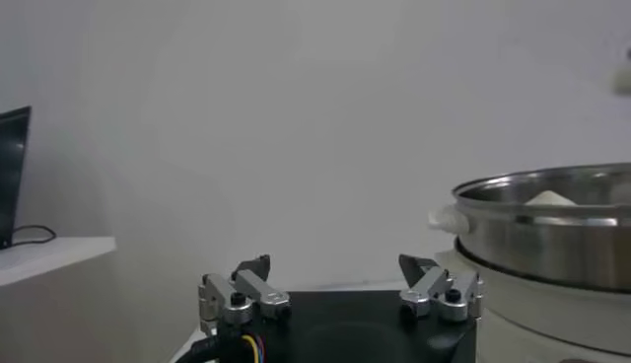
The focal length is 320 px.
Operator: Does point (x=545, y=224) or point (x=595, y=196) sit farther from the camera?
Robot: point (x=595, y=196)
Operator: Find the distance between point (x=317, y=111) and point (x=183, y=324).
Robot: 578 millimeters
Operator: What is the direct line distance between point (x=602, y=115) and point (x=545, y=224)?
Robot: 530 millimeters
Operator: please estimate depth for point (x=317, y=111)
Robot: 671 millimeters
